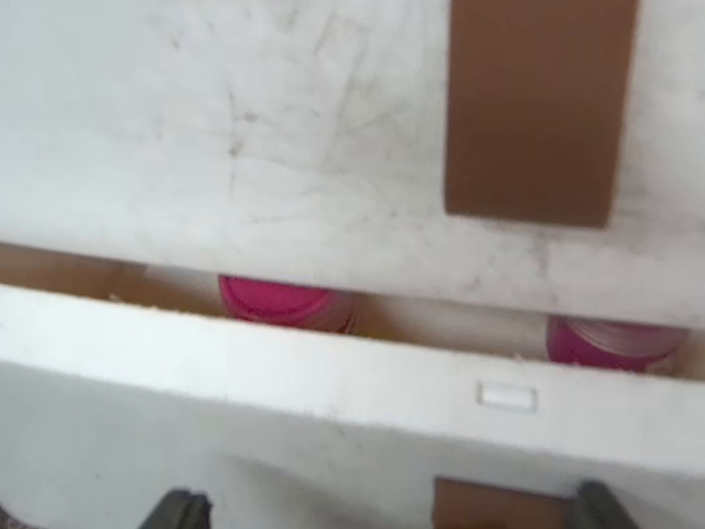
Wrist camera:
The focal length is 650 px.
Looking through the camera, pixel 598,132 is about 7.6 cm away.
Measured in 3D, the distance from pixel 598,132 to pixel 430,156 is 2.2 cm.
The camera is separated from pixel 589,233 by 9.2 cm.
